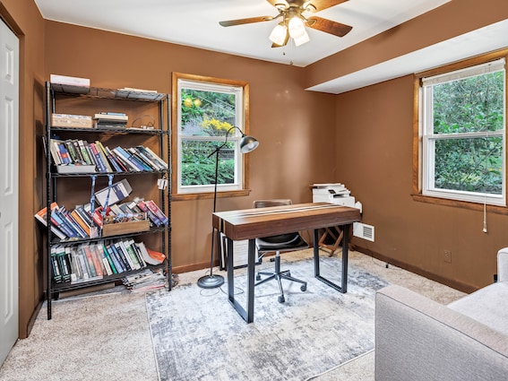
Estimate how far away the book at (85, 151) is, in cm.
270.7
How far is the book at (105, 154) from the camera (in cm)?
277.3
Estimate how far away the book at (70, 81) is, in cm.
253.9
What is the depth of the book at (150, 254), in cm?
314.5
